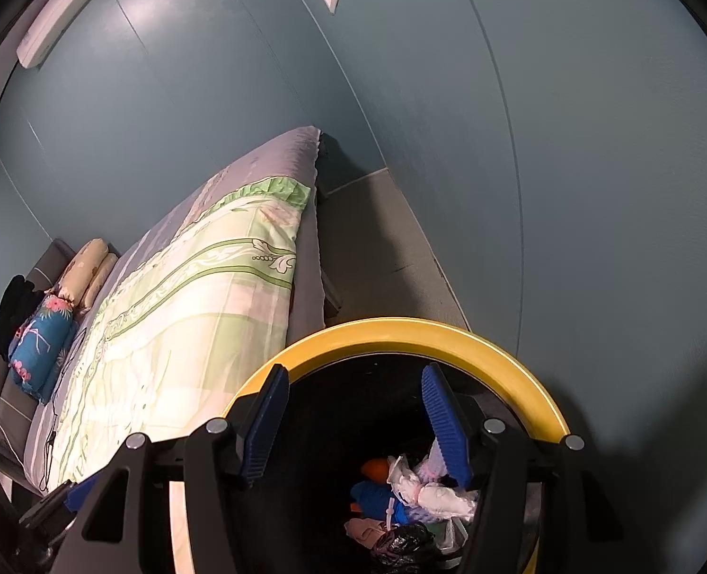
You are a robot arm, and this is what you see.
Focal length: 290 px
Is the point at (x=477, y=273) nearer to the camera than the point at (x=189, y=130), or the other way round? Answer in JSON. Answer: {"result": "point at (x=477, y=273)"}
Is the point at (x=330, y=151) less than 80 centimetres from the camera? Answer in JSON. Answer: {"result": false}
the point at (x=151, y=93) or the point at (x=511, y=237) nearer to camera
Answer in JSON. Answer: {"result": "point at (x=511, y=237)"}
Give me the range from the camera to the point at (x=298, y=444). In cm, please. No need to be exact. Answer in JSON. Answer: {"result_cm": 24}
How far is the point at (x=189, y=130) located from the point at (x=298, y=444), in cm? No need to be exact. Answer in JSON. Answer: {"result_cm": 175}
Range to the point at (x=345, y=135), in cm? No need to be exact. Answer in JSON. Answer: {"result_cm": 147}
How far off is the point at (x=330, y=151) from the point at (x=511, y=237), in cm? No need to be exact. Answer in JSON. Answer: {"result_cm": 151}
